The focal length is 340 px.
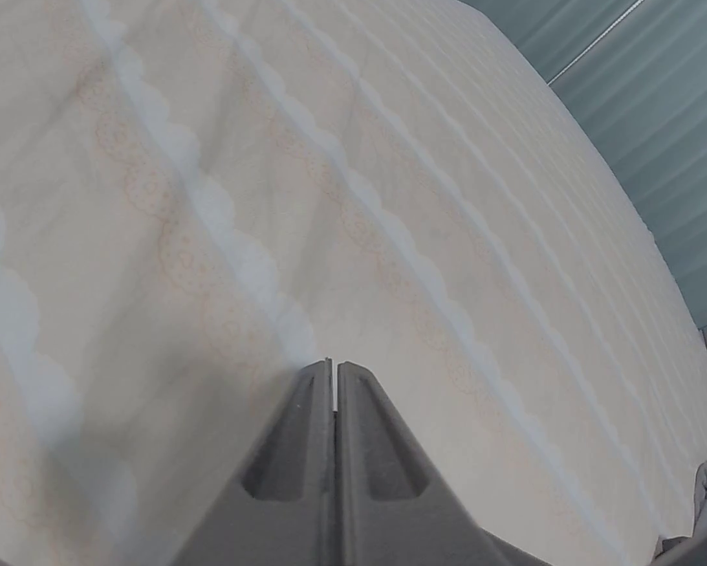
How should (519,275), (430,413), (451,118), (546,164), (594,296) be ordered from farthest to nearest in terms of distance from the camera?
(546,164) → (594,296) → (451,118) → (519,275) → (430,413)

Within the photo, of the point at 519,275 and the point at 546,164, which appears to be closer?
the point at 519,275

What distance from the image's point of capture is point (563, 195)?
37.8 cm

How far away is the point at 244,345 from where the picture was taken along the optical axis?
112 millimetres

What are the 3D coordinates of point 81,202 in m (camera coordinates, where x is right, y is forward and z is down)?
(-0.092, 0.091, -0.022)

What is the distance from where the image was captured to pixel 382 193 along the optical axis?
179 mm

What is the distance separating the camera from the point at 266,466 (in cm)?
6.3

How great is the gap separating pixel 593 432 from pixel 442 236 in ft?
0.647

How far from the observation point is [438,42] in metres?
0.369

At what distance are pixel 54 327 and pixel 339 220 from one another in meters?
0.119

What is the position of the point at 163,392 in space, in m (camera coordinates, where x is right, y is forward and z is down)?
(-0.056, 0.093, 0.035)

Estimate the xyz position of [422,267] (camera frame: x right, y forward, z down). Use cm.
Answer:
(3.6, 17.6, -0.7)

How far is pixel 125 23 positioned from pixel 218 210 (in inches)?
4.81

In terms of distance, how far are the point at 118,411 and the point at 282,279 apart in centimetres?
7.2

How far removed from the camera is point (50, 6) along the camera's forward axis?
9.1cm

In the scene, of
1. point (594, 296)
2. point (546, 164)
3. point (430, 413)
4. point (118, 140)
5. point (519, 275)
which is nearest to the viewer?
point (118, 140)

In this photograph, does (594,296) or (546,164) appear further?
(546,164)

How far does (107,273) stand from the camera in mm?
91

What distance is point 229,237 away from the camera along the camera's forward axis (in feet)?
0.394

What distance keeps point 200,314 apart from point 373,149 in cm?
13.7

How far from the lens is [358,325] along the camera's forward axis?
0.141 metres

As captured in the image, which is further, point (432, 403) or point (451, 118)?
point (451, 118)

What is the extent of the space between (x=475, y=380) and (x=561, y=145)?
551 millimetres
